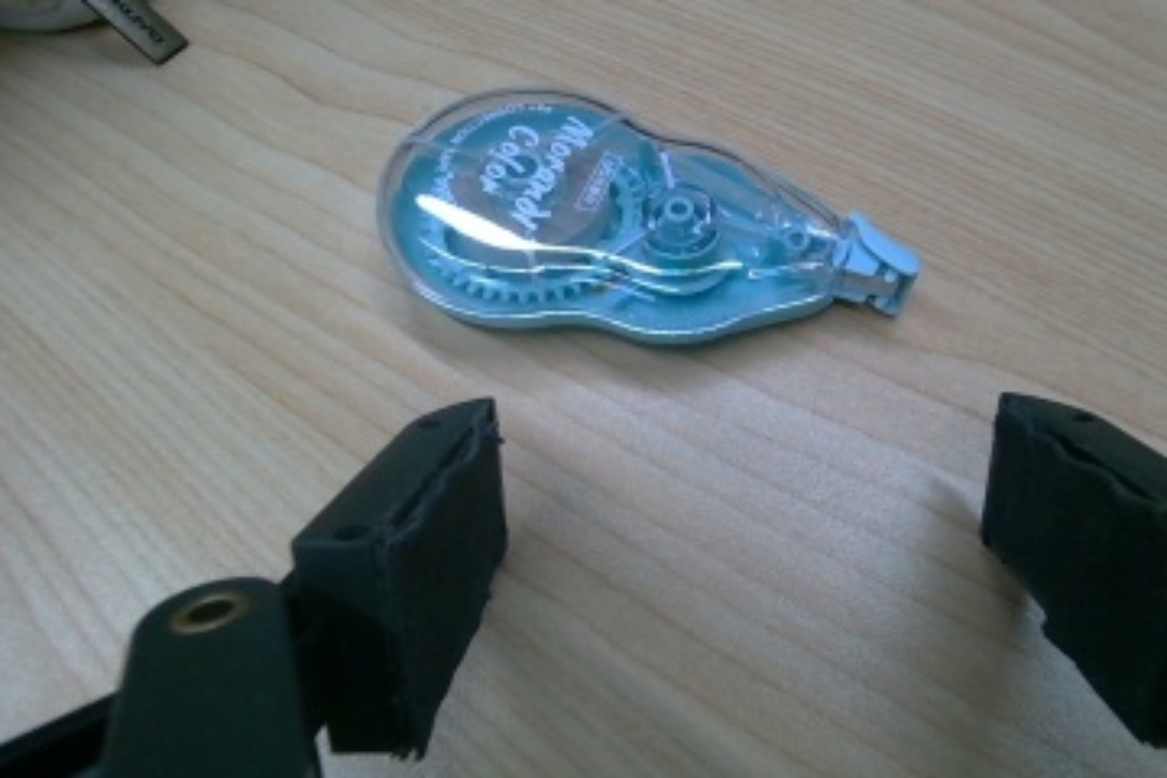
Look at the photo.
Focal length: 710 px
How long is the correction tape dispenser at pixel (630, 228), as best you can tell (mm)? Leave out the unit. 93
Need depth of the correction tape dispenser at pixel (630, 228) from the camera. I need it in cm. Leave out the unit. 11.8
